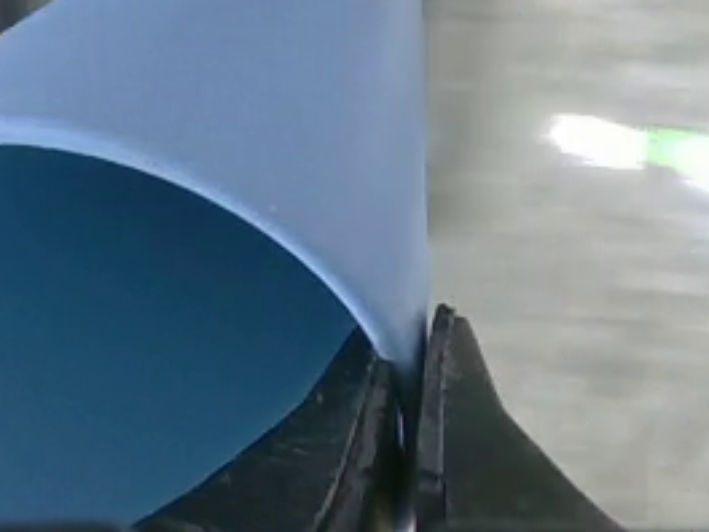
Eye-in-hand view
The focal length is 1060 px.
Q: Relative to the camera, is pixel 256,372 nearer than pixel 390,374?
1: No
2: Yes
A: 1
Q: Looking at this photo, is pixel 272,98 farther from the camera than pixel 686,369?
1: No
2: Yes
A: 1
Q: Distance of pixel 243,192 from the lens?
1: 0.243 m
2: 1.167 m
3: 0.532 m
4: 0.111 m
A: 4
Q: Pixel 132,4 vs pixel 328,339: is the first one nearer the camera?
1: No
2: Yes
A: 2
Q: Please give distance of pixel 243,192 from pixel 390,374.
1: 0.013 m
2: 0.026 m
A: 2
